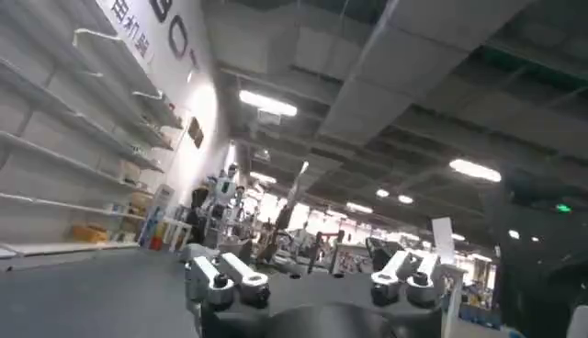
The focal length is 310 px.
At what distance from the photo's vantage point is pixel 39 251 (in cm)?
229.8

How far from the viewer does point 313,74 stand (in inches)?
233.48

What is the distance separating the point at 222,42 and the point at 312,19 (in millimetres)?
1959

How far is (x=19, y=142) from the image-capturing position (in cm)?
196.9

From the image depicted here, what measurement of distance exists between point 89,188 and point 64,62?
141.0 cm

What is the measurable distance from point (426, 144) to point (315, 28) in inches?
125.44

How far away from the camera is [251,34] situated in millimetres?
5019

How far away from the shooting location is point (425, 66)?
3.44 metres

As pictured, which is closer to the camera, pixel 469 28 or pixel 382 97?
pixel 469 28

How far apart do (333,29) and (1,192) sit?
4.06 meters

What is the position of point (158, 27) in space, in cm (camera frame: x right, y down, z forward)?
(-161.9, -171.8, 350.4)

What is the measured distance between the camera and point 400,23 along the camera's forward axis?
9.645 ft

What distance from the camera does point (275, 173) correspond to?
869.4cm

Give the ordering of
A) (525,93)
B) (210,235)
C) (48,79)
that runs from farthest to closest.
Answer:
1. (210,235)
2. (525,93)
3. (48,79)

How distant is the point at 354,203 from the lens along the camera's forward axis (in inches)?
325.28

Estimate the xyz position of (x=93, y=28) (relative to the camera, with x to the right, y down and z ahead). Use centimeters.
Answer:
(-151.2, -108.6, 222.4)

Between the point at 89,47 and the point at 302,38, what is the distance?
307.4cm

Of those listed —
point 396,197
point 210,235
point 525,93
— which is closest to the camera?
point 525,93

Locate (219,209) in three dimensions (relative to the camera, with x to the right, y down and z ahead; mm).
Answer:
(-1281, 565, 4959)

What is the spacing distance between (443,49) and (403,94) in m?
1.11

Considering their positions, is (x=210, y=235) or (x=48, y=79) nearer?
(x=48, y=79)

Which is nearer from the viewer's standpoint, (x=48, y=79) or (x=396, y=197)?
(x=48, y=79)

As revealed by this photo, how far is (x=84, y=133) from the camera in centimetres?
270.9
